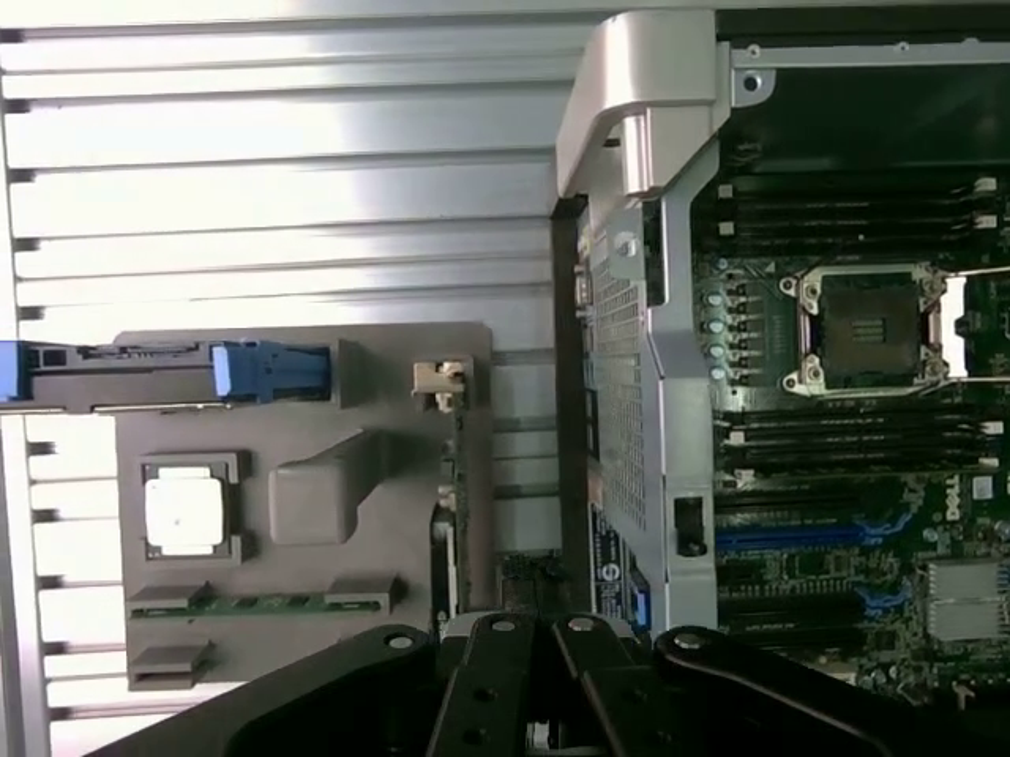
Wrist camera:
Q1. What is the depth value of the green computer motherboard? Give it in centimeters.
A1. Around 35.2 cm

